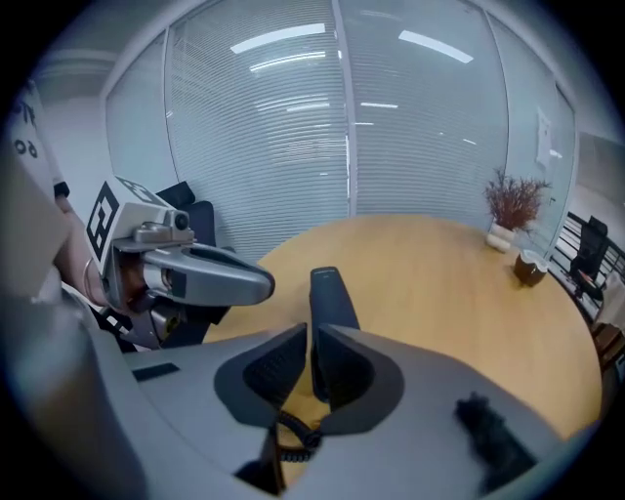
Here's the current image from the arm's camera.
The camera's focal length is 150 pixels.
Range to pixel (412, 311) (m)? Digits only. 0.208
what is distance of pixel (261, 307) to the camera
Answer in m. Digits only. 0.250
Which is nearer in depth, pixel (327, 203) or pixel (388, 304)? pixel (388, 304)
